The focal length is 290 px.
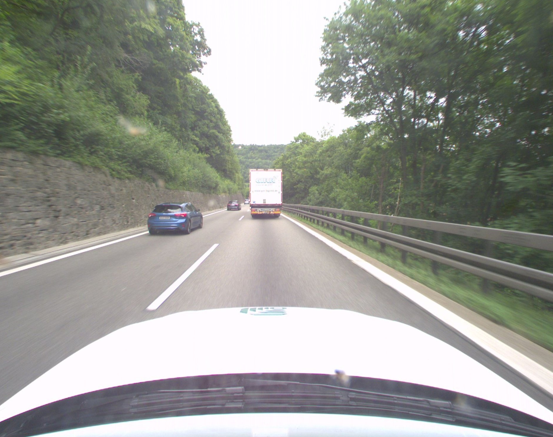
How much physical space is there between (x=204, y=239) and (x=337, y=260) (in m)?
5.86

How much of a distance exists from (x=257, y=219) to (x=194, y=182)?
492 inches

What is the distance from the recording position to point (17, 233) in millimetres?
7549

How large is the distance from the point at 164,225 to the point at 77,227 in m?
3.02

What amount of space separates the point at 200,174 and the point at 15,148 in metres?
26.0

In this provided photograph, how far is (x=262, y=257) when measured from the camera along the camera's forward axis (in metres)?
7.82

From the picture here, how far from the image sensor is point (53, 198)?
919 centimetres

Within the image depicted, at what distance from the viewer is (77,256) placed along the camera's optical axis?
306 inches

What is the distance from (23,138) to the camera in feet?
27.2

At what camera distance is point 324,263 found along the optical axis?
22.9 feet

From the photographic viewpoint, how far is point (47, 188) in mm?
9032

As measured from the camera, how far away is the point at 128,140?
18250mm

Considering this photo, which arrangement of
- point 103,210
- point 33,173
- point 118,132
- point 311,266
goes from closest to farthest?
1. point 311,266
2. point 33,173
3. point 103,210
4. point 118,132

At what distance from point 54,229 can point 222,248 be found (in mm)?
5517

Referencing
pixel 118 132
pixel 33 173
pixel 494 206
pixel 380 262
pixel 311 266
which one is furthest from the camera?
pixel 494 206

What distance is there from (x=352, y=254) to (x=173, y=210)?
7062 mm

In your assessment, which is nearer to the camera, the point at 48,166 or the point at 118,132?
the point at 48,166

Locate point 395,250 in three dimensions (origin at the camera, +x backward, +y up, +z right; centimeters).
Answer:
(-863, -89, 343)

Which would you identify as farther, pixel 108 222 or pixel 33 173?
pixel 108 222

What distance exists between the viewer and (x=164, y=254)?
26.5ft

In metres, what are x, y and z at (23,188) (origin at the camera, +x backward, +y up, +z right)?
(-8.05, 0.86, -7.53)

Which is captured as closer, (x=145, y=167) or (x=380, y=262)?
(x=380, y=262)

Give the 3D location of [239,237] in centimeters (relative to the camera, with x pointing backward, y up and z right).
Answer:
(-1175, -77, -155)
